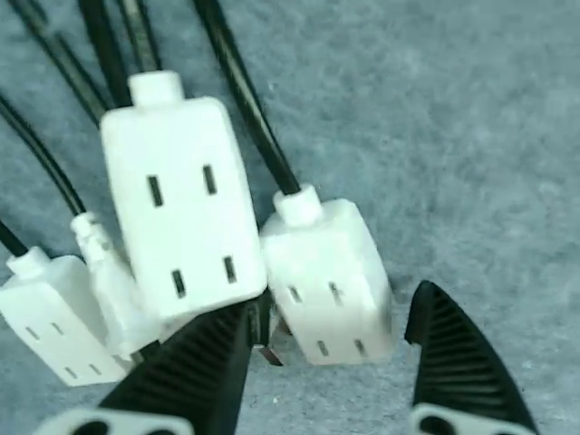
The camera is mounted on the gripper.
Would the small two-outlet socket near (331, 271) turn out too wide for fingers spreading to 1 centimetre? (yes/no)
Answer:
yes
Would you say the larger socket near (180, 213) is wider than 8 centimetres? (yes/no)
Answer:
no
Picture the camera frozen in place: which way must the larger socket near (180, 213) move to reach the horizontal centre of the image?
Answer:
right
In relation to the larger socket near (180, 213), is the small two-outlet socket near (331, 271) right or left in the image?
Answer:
right
